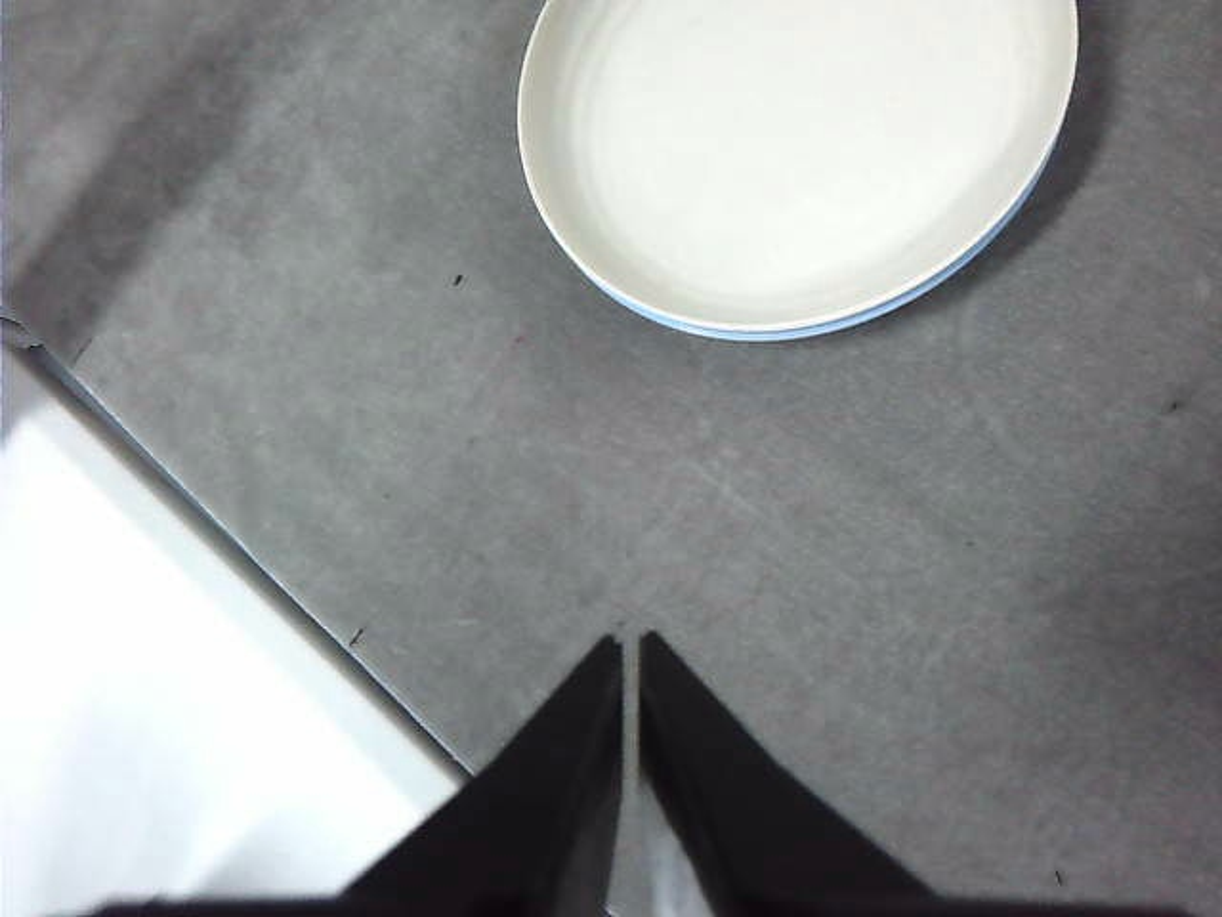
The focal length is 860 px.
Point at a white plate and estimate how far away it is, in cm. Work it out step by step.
Pixel: (760, 170)
Endpoints: (526, 170), (1039, 170)
Size in pixels = 1039 − 526 = 513 px
Actual size ≈ 18.7 cm
Distance = focal length × actual size ÷ size in pixels = 860 × 18.7 ÷ 513 = 31.3 cm
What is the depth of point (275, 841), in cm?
34.6
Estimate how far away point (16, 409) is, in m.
0.437
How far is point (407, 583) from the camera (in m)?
0.355
